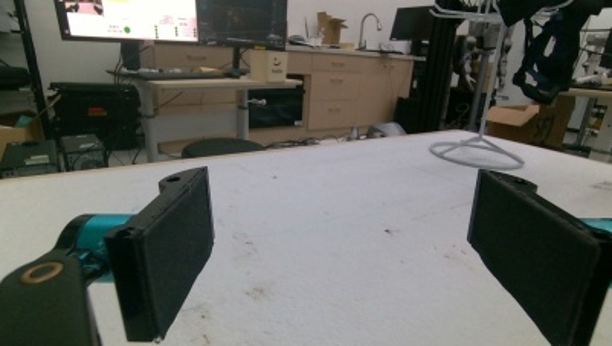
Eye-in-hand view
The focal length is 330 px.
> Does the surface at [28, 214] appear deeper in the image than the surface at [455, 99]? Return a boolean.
False
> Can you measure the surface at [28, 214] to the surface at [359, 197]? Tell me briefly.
Around 31cm.
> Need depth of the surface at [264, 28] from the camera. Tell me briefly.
Its depth is about 174cm.
